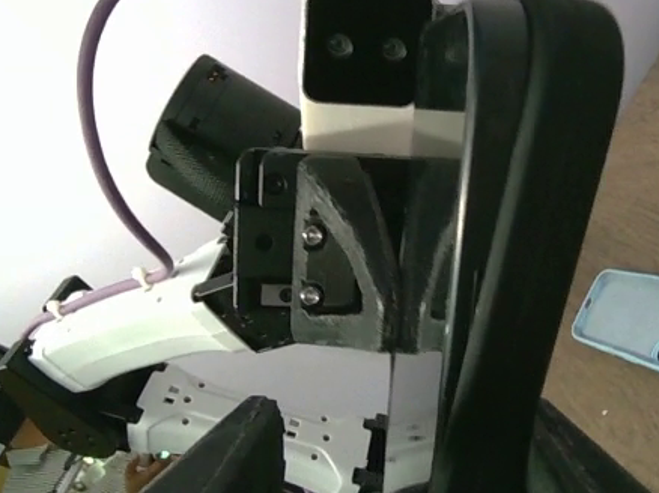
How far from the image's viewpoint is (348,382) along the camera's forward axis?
83.7cm

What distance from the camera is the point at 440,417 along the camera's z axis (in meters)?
0.08

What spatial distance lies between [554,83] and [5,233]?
83.3 cm

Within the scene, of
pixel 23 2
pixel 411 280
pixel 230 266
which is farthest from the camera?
pixel 23 2

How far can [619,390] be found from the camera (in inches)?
18.74

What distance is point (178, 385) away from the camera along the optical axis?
50.7 cm

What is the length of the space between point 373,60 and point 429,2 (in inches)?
1.03

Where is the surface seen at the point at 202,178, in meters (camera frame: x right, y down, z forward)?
(-0.062, -0.034, 0.293)

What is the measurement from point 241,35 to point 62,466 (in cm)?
73.9

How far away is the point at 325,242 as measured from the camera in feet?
0.63

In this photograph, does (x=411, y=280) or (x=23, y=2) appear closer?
(x=411, y=280)

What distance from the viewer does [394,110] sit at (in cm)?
20.2

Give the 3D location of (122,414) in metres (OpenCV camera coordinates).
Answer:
(-0.162, 0.132, 0.485)

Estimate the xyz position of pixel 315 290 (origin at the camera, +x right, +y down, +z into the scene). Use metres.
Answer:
(-0.004, 0.014, 0.196)

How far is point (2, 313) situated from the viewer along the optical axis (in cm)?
80.9

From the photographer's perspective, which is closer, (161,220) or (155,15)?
(155,15)

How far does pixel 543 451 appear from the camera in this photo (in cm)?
7.4

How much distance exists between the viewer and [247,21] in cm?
70.3

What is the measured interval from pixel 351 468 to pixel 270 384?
1.166ft

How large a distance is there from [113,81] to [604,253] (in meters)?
0.60

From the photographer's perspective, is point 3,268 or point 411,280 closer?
point 411,280

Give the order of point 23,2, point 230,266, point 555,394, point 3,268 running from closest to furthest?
point 230,266
point 555,394
point 23,2
point 3,268

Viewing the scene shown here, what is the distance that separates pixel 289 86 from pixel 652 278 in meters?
0.47
